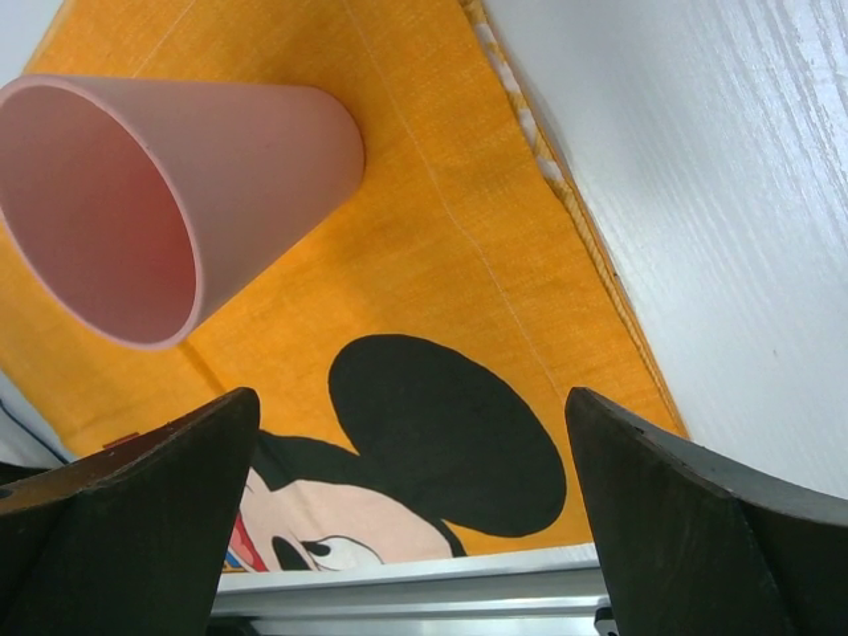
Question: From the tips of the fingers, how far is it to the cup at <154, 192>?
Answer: 5.7 in

